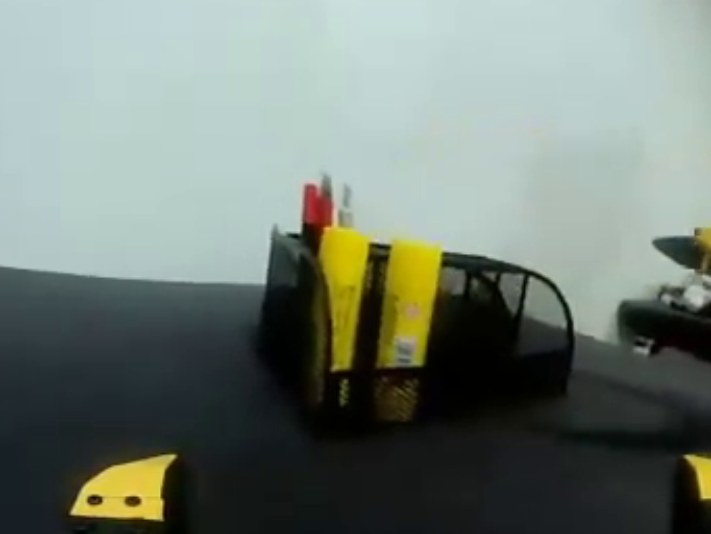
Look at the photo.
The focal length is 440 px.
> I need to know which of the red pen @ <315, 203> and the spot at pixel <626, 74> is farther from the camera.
the spot at pixel <626, 74>
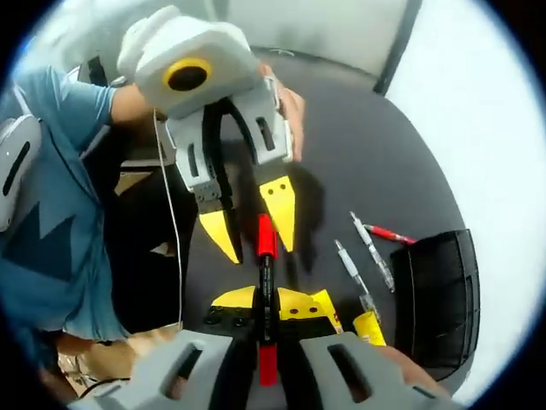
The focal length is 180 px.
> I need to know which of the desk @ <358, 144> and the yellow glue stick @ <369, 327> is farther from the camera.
the desk
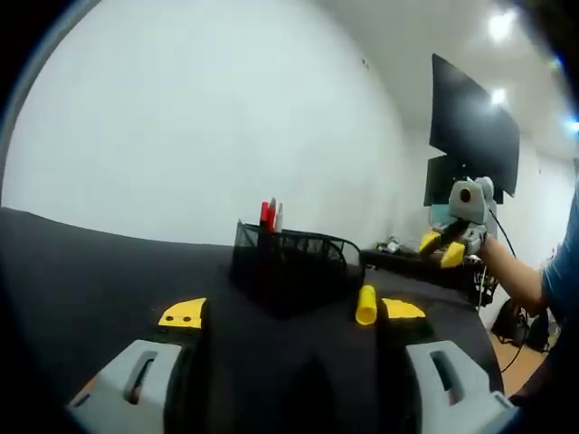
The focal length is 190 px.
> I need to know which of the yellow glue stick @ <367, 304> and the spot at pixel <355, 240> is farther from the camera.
the spot at pixel <355, 240>
